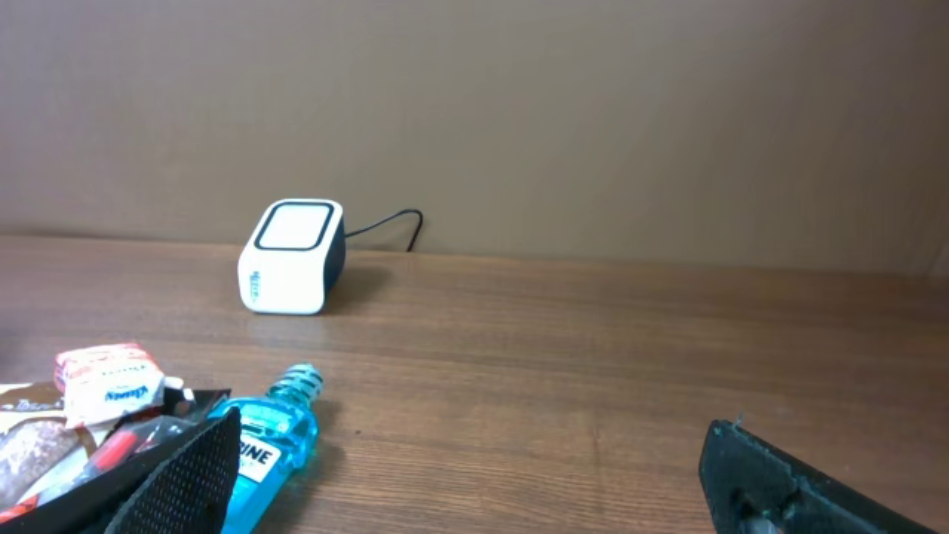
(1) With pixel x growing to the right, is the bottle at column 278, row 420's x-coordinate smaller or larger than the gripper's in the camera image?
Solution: smaller
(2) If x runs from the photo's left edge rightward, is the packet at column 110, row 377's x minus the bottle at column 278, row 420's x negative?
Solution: yes
